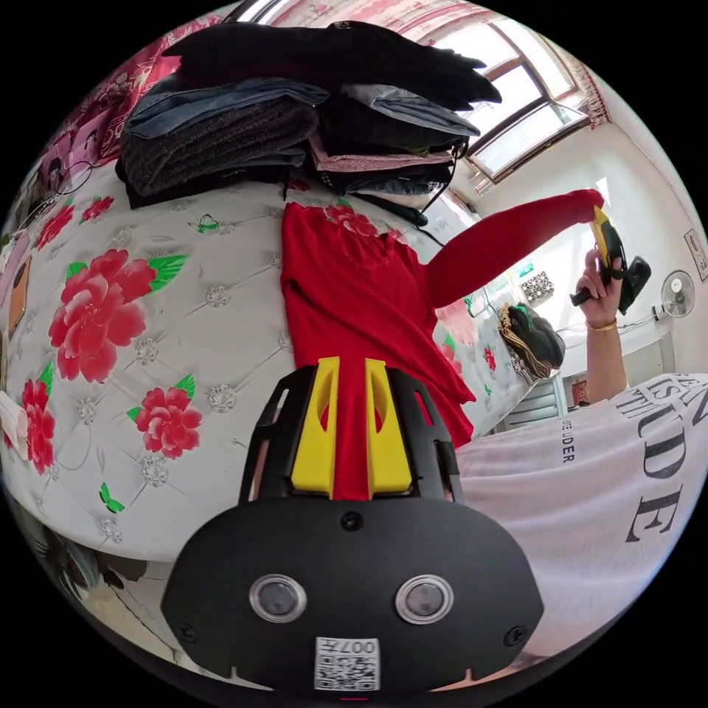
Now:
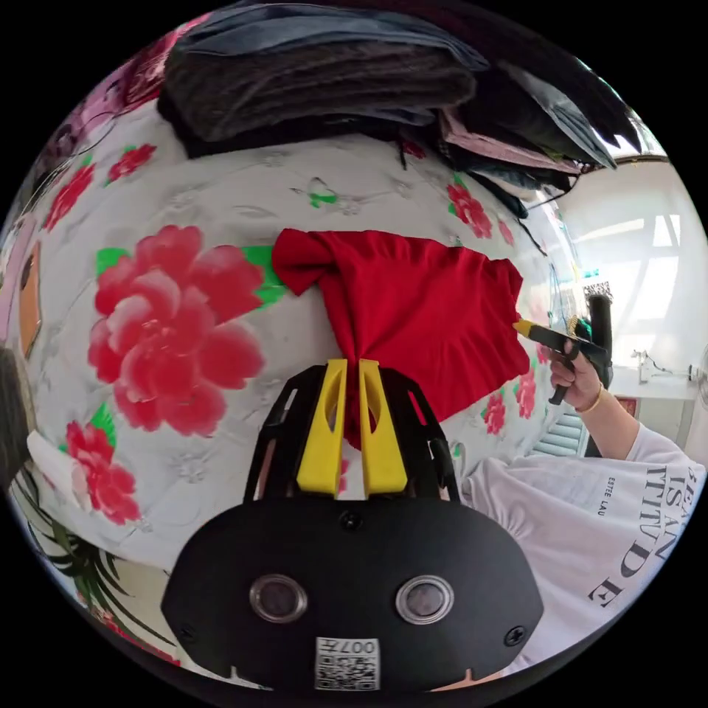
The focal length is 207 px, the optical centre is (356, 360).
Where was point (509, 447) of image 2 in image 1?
hidden
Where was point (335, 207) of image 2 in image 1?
[214, 231]
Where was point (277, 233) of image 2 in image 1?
[172, 250]
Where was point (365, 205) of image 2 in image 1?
[238, 227]
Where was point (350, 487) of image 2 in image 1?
[205, 447]
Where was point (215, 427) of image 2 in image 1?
[108, 375]
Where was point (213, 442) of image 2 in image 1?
[105, 387]
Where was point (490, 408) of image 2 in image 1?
hidden
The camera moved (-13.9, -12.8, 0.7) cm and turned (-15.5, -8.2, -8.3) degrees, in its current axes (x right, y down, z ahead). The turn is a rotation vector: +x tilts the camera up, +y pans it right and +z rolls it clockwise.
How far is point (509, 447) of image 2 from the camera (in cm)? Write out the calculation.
Match in image 1: hidden, so can't triangulate
Depth by eye ≈ 36.3 cm
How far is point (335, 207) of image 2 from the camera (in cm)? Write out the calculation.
Match in image 1: (214, 231)
Lens distortion: too large to triangulate
Depth by eye ≈ 21.0 cm
